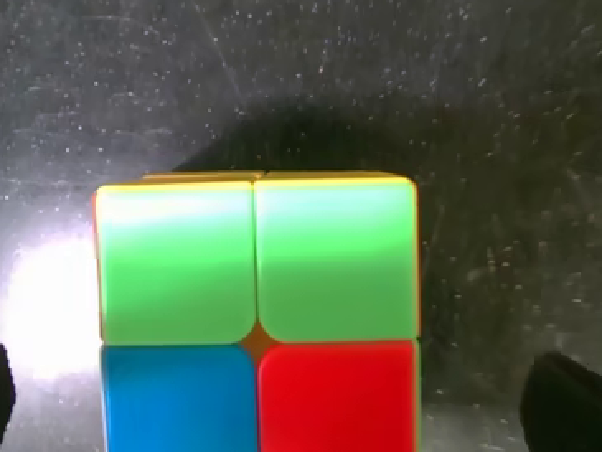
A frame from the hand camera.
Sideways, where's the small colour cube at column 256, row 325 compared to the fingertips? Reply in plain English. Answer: The left/right displacement of the small colour cube at column 256, row 325 relative to the tool tip is 0.003m to the left.
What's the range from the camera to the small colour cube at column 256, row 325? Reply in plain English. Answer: Looking through the camera, the small colour cube at column 256, row 325 is about 0.091m away.
